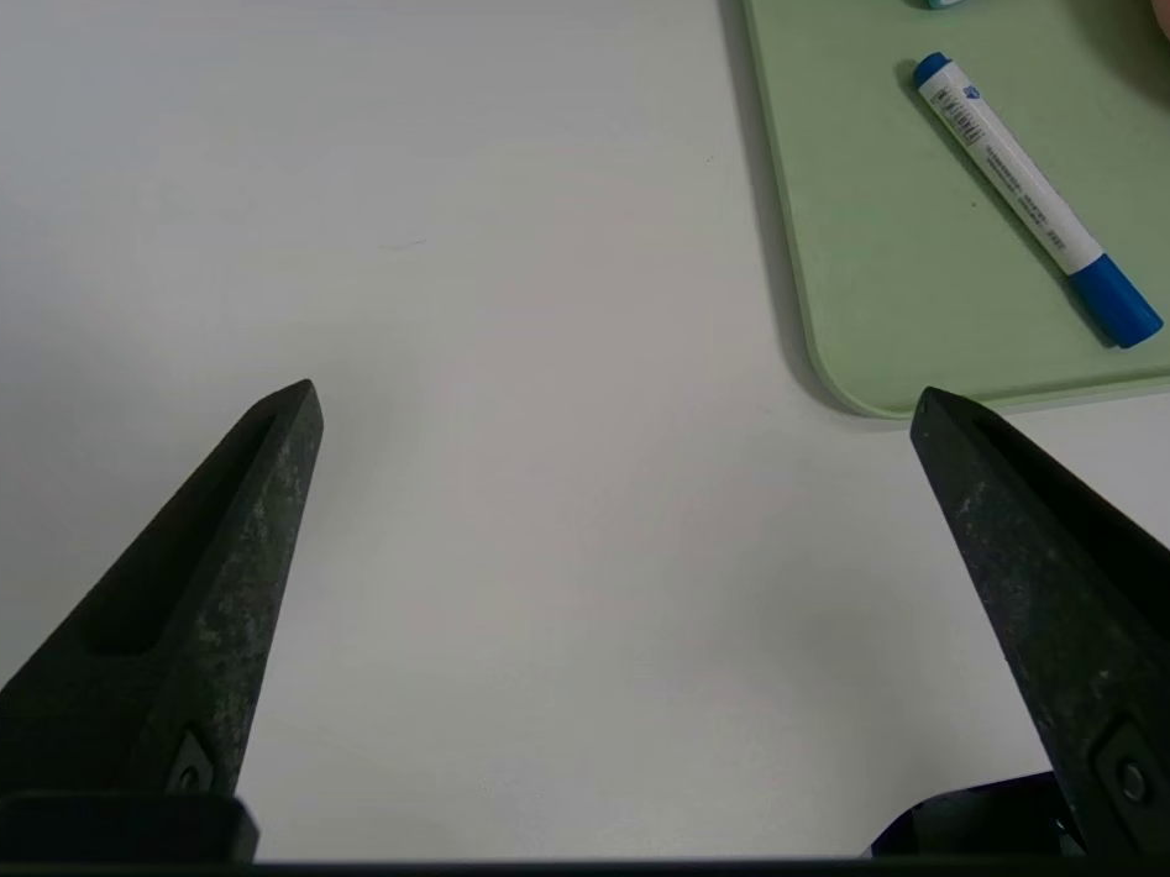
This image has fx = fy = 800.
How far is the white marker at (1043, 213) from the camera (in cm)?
32.3
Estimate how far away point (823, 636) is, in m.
0.302
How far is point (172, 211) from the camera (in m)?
0.299
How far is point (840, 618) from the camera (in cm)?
30.4
